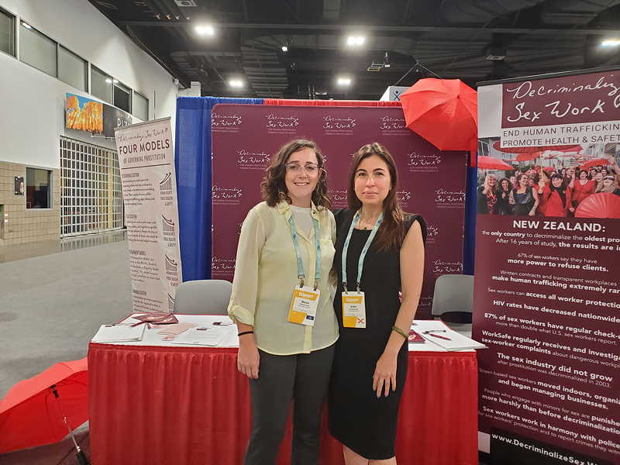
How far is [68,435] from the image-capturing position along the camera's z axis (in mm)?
2316

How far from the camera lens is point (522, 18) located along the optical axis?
7316 mm

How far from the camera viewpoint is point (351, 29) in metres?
7.95

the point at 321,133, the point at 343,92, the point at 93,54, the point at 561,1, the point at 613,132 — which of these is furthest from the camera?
the point at 343,92

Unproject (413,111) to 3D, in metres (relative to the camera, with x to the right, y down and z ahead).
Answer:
(0.90, -1.04, 3.53)

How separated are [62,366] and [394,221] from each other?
1.96 meters

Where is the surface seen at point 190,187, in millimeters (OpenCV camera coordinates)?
(-1213, -452, 4133)

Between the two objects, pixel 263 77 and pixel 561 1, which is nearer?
pixel 561 1

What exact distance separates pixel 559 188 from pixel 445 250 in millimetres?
2211

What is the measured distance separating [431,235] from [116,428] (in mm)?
3146

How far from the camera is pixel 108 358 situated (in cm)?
188

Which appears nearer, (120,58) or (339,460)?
(339,460)

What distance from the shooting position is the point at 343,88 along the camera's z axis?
12.6 m

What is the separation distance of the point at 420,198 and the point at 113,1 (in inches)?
339

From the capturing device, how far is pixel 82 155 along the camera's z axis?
444 inches

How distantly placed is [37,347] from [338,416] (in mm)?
3414

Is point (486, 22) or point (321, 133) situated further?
point (486, 22)

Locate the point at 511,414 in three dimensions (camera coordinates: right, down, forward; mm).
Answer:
(1016, 918, 2061)

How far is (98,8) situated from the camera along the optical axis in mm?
9867

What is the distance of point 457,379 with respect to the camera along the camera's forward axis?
1.86 metres

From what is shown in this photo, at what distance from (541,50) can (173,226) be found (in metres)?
8.85

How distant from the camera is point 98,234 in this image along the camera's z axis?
40.9 ft

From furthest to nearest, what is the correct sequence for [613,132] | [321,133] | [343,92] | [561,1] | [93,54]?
[343,92]
[93,54]
[561,1]
[321,133]
[613,132]
